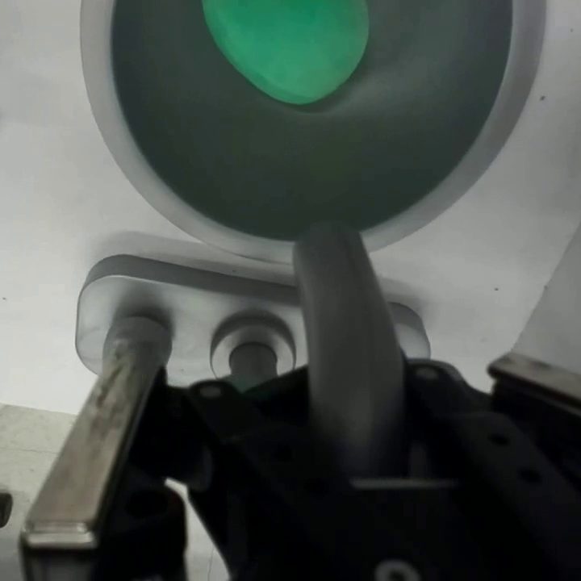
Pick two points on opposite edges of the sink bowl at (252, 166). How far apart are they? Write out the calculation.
True size ≈ 15.5 cm
Opposite edges: (100, 130), (511, 130)
Size in pixels = 511 - 100 = 411 px
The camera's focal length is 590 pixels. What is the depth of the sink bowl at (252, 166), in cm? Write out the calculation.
Distance = focal length × true size / size in pixels = 590 × 15.5 / 411 = 22.3 cm
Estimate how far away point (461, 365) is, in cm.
28.1
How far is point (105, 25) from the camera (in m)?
0.210
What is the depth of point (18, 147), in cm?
23.6
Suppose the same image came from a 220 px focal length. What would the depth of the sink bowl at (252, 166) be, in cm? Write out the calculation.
Distance = focal length × true size / size in pixels = 220 × 15.5 / 411 = 8.3 cm
